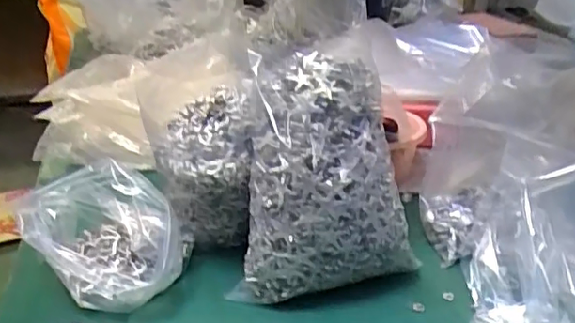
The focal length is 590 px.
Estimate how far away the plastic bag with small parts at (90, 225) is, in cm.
56.9
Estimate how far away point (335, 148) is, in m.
0.504
